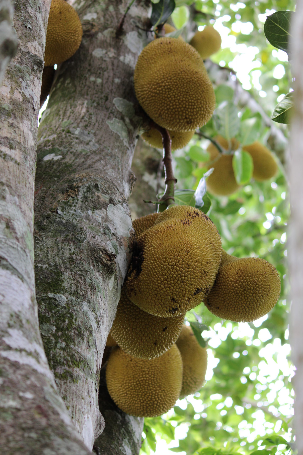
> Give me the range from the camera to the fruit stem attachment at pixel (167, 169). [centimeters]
194.2 cm.
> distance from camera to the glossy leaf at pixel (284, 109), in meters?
1.609 m.
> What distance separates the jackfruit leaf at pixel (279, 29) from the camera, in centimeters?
162.9 cm.
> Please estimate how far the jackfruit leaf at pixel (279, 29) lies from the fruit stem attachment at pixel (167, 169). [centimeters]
53.8 cm.
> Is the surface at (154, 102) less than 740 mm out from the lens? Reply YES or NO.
NO.
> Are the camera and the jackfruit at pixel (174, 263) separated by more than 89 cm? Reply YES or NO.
YES.
